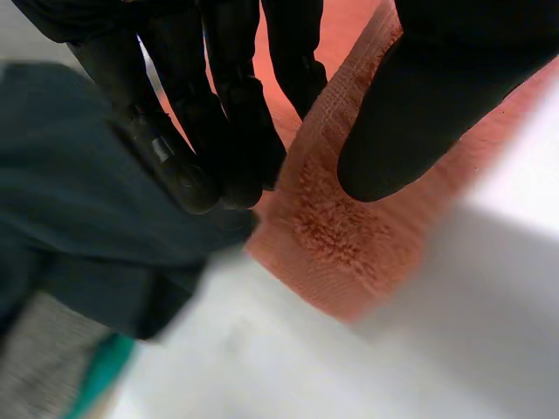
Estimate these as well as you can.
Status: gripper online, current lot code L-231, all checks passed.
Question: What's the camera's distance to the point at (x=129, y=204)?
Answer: 9.7 in

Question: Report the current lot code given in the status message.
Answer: Lot code L-231

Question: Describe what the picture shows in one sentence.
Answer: A black robotic hand is holding the corner of an orange-pink towel above a white surface, with dark and grey fabric blurred at the left.

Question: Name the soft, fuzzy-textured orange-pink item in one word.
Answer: Towel

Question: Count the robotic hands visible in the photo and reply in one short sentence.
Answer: There is one robotic hand visible.

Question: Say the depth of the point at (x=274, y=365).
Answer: 8.4 in

